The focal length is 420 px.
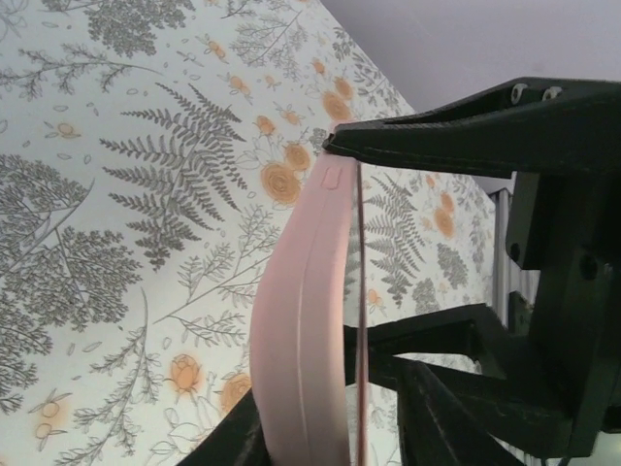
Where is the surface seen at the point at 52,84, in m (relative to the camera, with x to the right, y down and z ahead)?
(-0.157, -0.091, 0.267)

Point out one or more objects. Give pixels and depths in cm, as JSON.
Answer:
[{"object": "case", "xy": [305, 320], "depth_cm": 6.3}]

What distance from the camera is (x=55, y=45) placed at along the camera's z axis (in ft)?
0.912

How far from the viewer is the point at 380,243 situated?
420 mm

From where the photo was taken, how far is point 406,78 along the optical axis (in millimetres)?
609

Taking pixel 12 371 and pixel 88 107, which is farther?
pixel 88 107

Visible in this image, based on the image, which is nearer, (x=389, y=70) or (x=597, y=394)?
(x=597, y=394)

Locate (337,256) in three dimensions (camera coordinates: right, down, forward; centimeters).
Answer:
(0.5, 0.4, 6.9)

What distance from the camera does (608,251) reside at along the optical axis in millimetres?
120

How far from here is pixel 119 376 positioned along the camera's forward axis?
229 millimetres

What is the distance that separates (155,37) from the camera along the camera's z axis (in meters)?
0.334

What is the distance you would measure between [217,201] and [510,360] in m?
0.226

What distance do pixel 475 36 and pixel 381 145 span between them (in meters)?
0.530

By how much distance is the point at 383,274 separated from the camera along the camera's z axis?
1.325ft

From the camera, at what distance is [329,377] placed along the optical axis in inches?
2.47

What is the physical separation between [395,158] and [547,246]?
0.080 m

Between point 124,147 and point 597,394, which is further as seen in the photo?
point 124,147

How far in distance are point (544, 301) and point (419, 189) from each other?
14.54 inches
